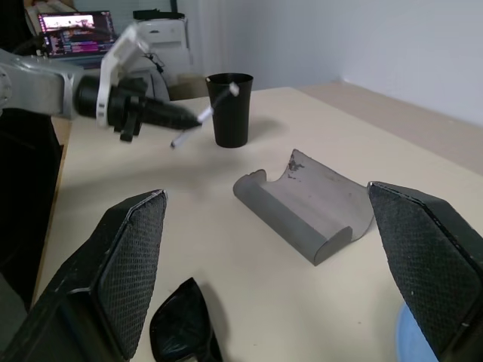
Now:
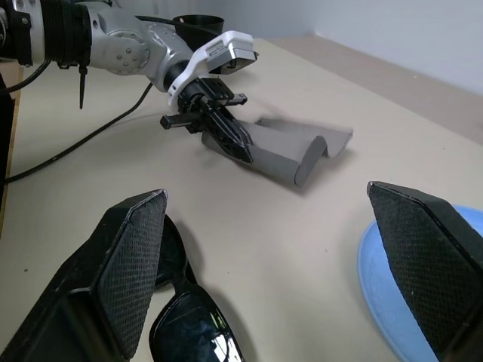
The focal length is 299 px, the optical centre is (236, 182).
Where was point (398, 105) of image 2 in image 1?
[433, 154]
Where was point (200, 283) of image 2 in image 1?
[225, 358]
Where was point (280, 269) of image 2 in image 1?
[310, 344]
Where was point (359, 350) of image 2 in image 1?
out of view
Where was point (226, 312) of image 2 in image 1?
out of view
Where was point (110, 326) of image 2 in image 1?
on the gripper
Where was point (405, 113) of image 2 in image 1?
[441, 163]
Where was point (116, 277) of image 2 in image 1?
on the gripper
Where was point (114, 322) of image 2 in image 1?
on the gripper
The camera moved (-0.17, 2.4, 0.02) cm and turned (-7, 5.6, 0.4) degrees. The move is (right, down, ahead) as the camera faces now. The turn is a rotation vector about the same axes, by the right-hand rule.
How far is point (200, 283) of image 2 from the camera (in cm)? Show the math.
Match in image 1: (225, 358)
Lens distortion: small
With the camera's turn undone = (225, 358) rotated by (7, -5.6, -0.4) degrees = (198, 313)
Disparity in y = 313 - 283 = 30 px
Pixels from centre = 313 - 182 = 131 px
Depth = (focal length * move down - pixels from centre * move ahead) / disparity = (299 * 2.4 - 131 * 0.02) / 30 = (717.6 - 2.62) / 30 = 714.98 / 30 = 23.8 cm
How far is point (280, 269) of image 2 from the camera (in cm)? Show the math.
Match in image 1: (310, 344)
Lens distortion: small
With the camera's turn undone = (310, 344) rotated by (7, -5.6, -0.4) degrees = (277, 297)
Disparity in y = 297 - 269 = 28 px
Pixels from centre = 297 - 182 = 115 px
Depth = (focal length * move down - pixels from centre * move ahead) / disparity = (299 * 2.4 - 115 * 0.02) / 28 = (717.6 - 2.3) / 28 = 715.3 / 28 = 25.5 cm
